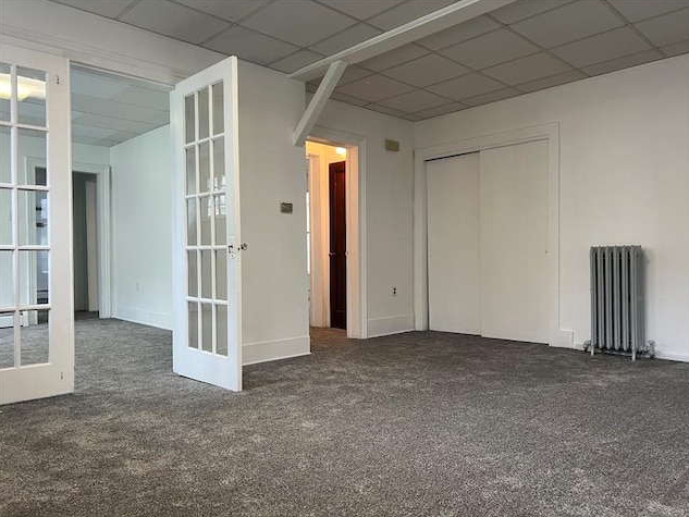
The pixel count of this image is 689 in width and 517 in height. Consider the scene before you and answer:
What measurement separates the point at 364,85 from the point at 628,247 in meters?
2.72

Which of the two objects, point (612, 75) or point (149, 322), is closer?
point (612, 75)

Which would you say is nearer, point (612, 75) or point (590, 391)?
point (590, 391)

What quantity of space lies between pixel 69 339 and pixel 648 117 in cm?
474

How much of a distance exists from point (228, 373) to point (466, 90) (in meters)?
3.49

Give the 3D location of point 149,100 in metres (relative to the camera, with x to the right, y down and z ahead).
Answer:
(-1.97, -1.60, 5.06)

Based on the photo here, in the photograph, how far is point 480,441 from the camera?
229 centimetres

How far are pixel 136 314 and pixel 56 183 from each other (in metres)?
3.92

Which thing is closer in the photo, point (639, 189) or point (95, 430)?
point (95, 430)

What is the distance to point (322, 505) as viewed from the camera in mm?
1704

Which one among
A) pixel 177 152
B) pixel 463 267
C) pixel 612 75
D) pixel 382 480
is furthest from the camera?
pixel 463 267

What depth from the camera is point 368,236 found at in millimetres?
5434

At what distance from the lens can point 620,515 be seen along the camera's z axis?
1.63 meters

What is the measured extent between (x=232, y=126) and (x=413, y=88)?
2265 mm

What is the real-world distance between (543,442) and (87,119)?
5738 millimetres

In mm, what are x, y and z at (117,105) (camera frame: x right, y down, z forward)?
(-2373, -1601, 5215)

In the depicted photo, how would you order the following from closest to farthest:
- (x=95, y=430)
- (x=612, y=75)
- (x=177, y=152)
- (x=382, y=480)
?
(x=382, y=480) → (x=95, y=430) → (x=177, y=152) → (x=612, y=75)

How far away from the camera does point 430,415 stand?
2680mm

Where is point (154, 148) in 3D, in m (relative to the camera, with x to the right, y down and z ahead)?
(-2.43, -1.40, 6.39)

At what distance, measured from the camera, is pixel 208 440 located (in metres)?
2.33

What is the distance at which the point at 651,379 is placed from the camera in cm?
344

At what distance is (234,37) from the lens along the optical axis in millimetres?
3626

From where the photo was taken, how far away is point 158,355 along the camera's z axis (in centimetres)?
441
